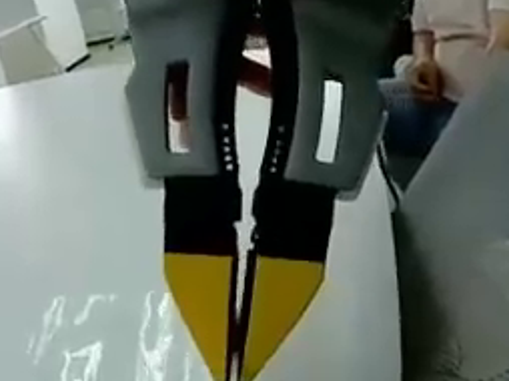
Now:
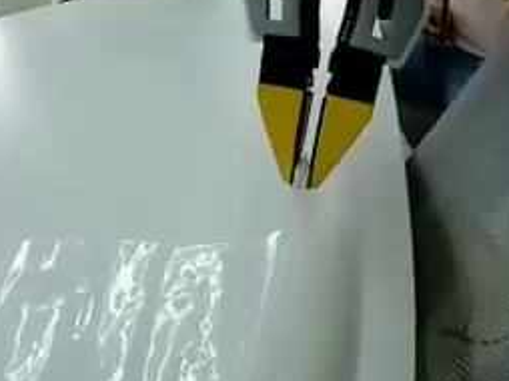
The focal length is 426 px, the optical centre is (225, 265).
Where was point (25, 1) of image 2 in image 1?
[36, 68]
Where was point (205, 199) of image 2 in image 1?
hidden
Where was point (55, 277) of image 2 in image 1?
[90, 328]
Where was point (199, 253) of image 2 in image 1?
hidden
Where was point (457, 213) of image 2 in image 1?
[441, 256]
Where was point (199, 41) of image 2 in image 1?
hidden
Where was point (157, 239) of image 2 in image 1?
hidden
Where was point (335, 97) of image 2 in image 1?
moved
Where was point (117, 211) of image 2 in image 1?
[143, 269]
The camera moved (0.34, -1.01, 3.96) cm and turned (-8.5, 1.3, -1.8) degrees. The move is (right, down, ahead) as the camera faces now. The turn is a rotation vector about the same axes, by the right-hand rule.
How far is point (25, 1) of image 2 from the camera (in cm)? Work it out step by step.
Match in image 1: (36, 68)
Lens distortion: too large to triangulate
Estimated depth ≈ 293.0 cm
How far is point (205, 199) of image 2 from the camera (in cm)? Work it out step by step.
Match in image 1: hidden, so can't triangulate
Estimated depth ≈ 28.8 cm
